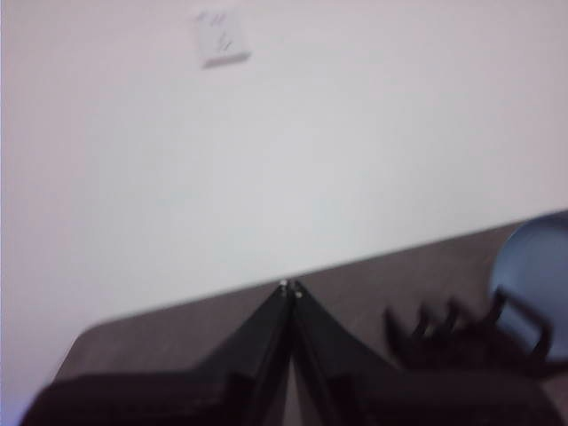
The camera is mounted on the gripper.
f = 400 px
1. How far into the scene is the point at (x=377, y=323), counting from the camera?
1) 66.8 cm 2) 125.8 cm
1
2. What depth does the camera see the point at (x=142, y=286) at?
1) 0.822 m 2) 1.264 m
1
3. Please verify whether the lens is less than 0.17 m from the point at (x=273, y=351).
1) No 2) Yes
2
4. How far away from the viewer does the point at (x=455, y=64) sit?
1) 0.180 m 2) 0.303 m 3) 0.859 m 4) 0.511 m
3
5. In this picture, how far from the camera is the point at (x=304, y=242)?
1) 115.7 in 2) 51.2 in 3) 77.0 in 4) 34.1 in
4
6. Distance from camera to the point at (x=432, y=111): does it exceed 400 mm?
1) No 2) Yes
2
